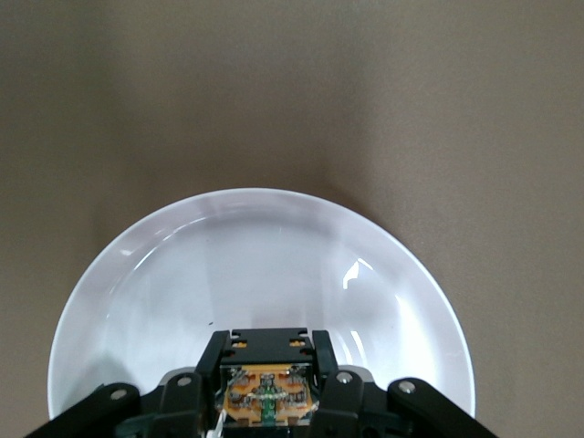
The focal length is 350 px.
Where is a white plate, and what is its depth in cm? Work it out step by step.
Position in the image: (242, 257)
Edge pixels: (67, 303), (447, 301)
Apparent size = √((447 - 67)² + (303 - 301)²) = 380 px
Actual size ≈ 16.4 cm
Distance from the camera = focal length · actual size / apparent size = 350 · 16.4 / 380 = 15.1 cm
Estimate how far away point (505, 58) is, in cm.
15.4
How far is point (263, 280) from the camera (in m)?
0.16
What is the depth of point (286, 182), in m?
0.16
